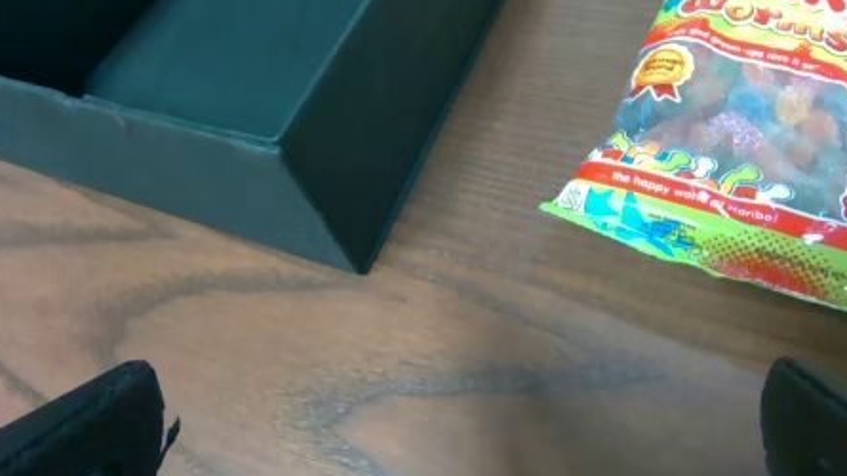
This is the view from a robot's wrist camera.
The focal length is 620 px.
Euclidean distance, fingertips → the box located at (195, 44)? around 0.285 m
